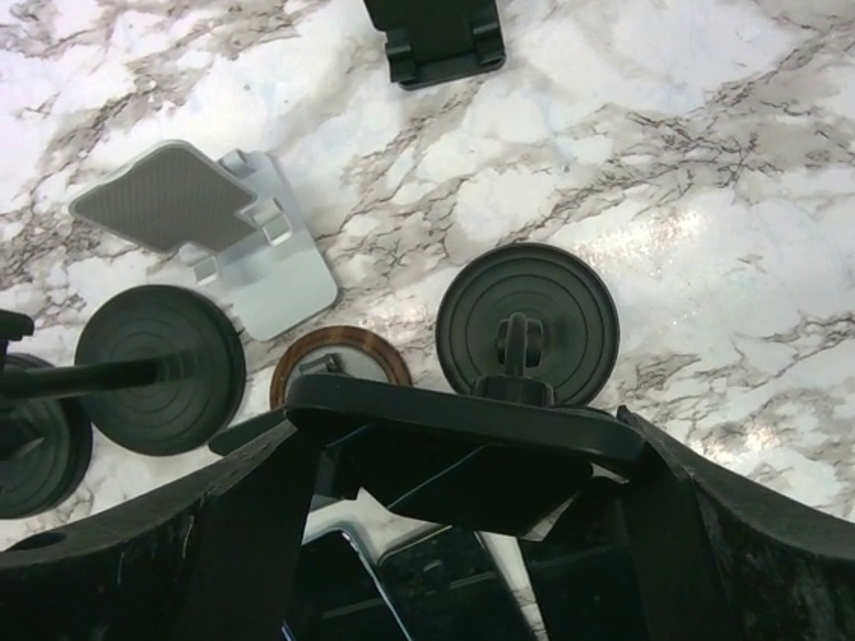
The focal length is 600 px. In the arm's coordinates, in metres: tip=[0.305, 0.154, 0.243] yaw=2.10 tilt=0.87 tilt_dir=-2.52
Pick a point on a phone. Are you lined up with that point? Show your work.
Phone: at (449, 594)
Where the gripper would land if lowered straight down: (464, 430)
Error right in the image ≈ -0.046 m
Error up in the image ≈ -0.135 m
Image right, in the arm's axes = (cos(yaw), sin(yaw)) = (cos(2.10), sin(2.10)) = (-0.505, 0.863)
Image up, in the arm's axes = (-sin(yaw), cos(yaw)) = (-0.863, -0.505)
Move = error right × image right + error up × image up = -0.046 × (-0.505, 0.863) + (-0.135) × (-0.863, -0.505) = (0.140, 0.028) m
New position = tip + move = (0.305, 0.154) + (0.140, 0.028) = (0.445, 0.182) m
Length of the move = √(0.140² + 0.028²) = 0.143 m
Lined up (within 0.02 m)? 0.143 ≥ 0.02, so no
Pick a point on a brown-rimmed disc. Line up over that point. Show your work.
Brown-rimmed disc: at (366, 355)
Where the gripper would land if lowered straight down: (464, 430)
Error right in the image ≈ -0.095 m
Error up in the image ≈ 0.017 m
Image right, in the arm's axes = (cos(yaw), sin(yaw)) = (cos(2.10), sin(2.10)) = (-0.505, 0.863)
Image up, in the arm's axes = (-sin(yaw), cos(yaw)) = (-0.863, -0.505)
Move = error right × image right + error up × image up = -0.095 × (-0.505, 0.863) + 0.017 × (-0.863, -0.505) = (0.033, -0.091) m
New position = tip + move = (0.305, 0.154) + (0.033, -0.091) = (0.338, 0.063) m
Length of the move = √(0.033² + (-0.091)²) = 0.097 m
Lined up before moving (within 0.02 m)? 0.097 ≥ 0.02, so no
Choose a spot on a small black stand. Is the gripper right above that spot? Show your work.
Small black stand: at (443, 29)
Where the gripper would land if lowered straight down: (464, 430)
Error right in the image ≈ -0.039 m
Error up in the image ≈ 0.205 m
Image right, in the arm's axes = (cos(yaw), sin(yaw)) = (cos(2.10), sin(2.10)) = (-0.505, 0.863)
Image up, in the arm's axes = (-sin(yaw), cos(yaw)) = (-0.863, -0.505)
Move = error right × image right + error up × image up = -0.039 × (-0.505, 0.863) + 0.205 × (-0.863, -0.505) = (-0.157, -0.137) m
New position = tip + move = (0.305, 0.154) + (-0.157, -0.137) = (0.148, 0.017) m
Length of the move = √((-0.157)² + (-0.137)²) = 0.208 m
Lined up (within 0.02 m)? 0.208 ≥ 0.02, so no
